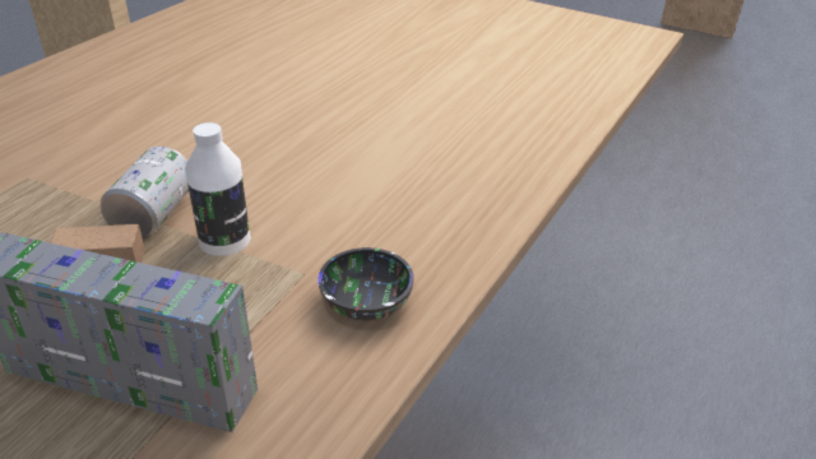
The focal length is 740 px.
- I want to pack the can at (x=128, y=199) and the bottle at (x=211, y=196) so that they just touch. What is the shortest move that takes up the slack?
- 4 cm
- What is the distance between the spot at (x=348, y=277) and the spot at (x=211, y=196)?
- 18 cm
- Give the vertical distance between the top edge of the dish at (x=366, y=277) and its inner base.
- 3 cm
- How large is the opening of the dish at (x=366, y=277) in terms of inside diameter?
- 10 cm
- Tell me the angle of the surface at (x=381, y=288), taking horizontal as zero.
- 0 degrees
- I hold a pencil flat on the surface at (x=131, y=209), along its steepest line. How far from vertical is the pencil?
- 0 degrees
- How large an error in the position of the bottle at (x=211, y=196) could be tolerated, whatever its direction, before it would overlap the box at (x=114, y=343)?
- 18 cm
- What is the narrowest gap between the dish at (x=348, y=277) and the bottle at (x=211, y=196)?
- 12 cm
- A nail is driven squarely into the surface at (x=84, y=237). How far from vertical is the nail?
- 0 degrees
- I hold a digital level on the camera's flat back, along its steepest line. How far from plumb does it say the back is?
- 37 degrees
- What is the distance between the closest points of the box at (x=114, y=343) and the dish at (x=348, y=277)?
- 12 cm
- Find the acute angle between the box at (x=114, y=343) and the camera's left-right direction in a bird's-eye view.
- 16 degrees
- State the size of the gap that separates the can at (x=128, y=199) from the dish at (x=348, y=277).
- 22 cm
